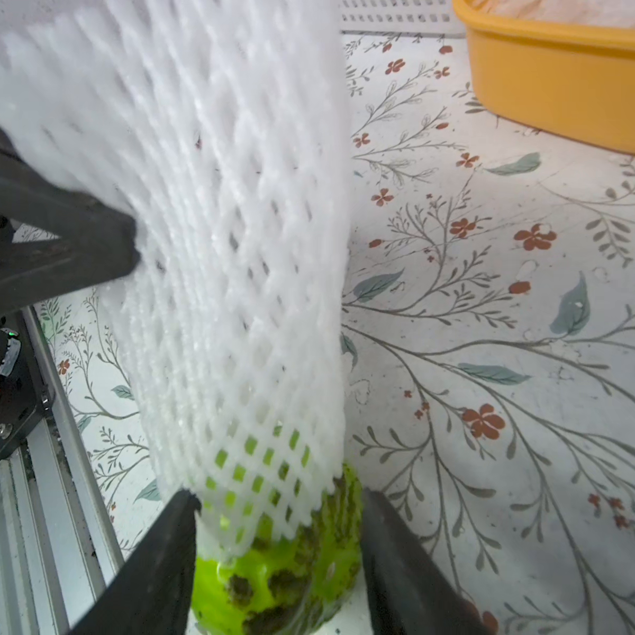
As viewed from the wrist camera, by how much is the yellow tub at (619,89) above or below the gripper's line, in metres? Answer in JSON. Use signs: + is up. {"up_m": 0.100}
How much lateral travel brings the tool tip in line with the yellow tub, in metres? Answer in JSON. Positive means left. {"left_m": -0.152}
